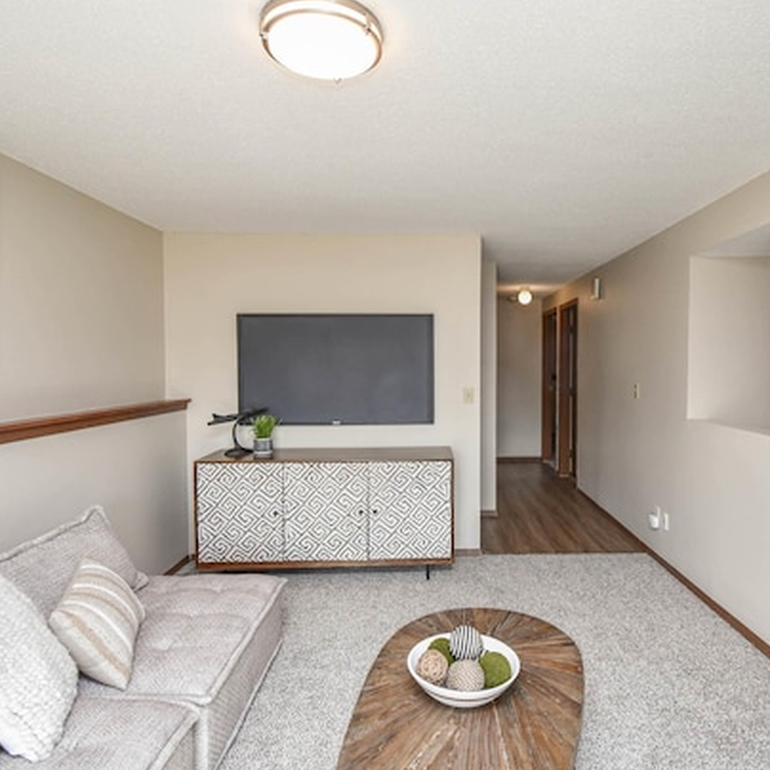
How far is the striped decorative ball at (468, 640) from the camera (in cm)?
161.5
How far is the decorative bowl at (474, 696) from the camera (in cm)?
145.5
